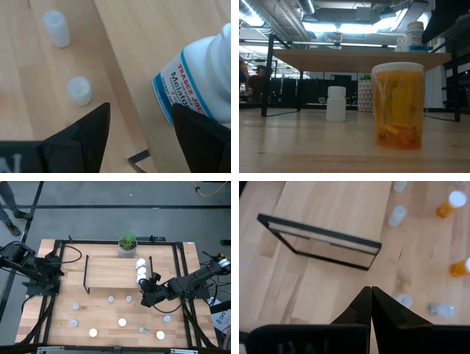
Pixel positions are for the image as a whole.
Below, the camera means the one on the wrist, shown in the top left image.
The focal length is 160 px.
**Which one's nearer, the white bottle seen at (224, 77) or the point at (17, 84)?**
white bottle seen at (224, 77)

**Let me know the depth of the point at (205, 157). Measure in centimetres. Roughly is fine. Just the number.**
7

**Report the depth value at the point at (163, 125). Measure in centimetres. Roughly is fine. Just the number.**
13

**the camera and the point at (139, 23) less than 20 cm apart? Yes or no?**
Yes

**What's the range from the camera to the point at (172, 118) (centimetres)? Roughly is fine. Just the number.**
10

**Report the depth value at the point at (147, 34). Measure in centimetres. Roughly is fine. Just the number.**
16

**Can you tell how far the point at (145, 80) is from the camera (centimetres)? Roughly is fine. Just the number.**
14

